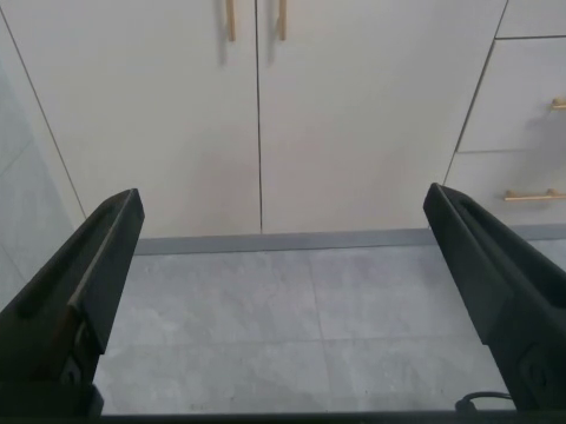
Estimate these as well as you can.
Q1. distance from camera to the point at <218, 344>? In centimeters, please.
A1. Looks like 79.5 centimeters.

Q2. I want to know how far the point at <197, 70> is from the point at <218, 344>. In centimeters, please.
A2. roughly 54.2 centimeters

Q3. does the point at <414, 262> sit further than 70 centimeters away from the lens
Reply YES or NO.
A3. YES

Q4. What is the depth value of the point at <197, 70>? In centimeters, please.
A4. The depth is 64.9 centimeters.

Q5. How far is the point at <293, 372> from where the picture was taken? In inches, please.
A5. Approximately 29.9 inches.

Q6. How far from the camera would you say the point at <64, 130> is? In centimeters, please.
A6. The camera is 68.5 centimeters from the point at <64, 130>.

